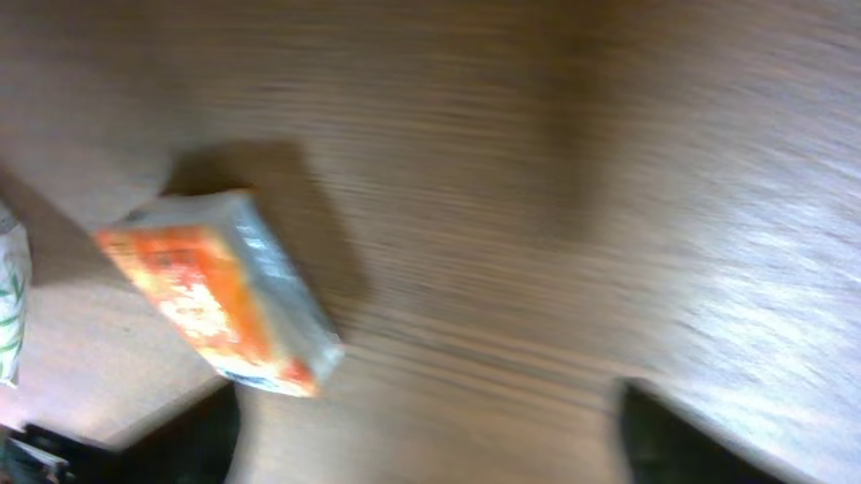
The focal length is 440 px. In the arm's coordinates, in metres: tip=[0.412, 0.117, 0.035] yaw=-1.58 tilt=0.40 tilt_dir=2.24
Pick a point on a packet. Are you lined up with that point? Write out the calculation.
Packet: pixel (193, 248)
Going straight down, the gripper lands at: (472, 276)
Offset right in the picture ≈ -0.074 m
Offset up in the picture ≈ 0.010 m
Picture right, in the arm's axes = (cos(yaw), sin(yaw)) = (cos(-1.58), sin(-1.58)) = (-0.009, -1.000)
Picture up, in the arm's axes = (-sin(yaw), cos(yaw)) = (1.000, -0.009)
Move = offset right × picture right + offset up × picture up = -0.074 × (-0.009, -1.000) + 0.010 × (1.000, -0.009) = (0.011, 0.074) m
New position = tip + move = (0.412, 0.117) + (0.011, 0.074) = (0.423, 0.191) m
Distance to move = √(0.011² + 0.074²) = 0.075 m
Lined up (within 0.02 m)? 0.075 ≥ 0.02, so no
